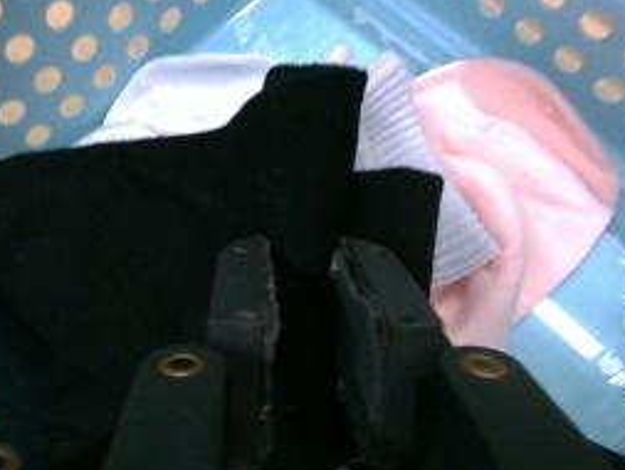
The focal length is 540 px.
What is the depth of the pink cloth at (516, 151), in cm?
16.7
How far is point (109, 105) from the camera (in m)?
0.19
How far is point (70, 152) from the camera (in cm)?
16.9
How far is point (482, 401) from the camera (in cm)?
6.3
